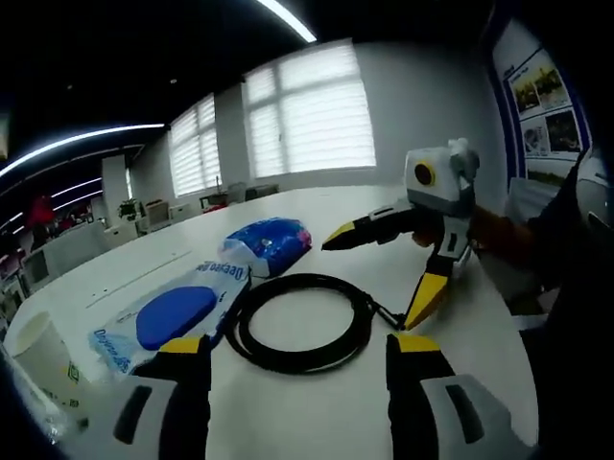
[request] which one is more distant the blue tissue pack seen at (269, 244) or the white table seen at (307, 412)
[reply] blue tissue pack
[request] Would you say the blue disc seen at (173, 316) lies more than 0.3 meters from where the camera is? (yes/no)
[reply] No
